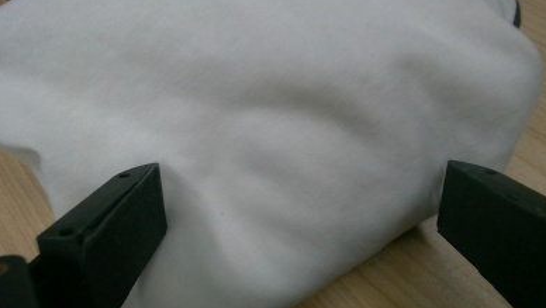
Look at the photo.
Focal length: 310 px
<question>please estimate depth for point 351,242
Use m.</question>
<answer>0.083 m.</answer>
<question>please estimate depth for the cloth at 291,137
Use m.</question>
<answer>0.078 m.</answer>
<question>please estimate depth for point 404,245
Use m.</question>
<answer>0.106 m.</answer>
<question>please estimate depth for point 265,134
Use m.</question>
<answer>0.079 m.</answer>
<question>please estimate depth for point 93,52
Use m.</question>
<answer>0.092 m.</answer>
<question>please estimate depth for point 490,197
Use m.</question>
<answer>0.067 m.</answer>
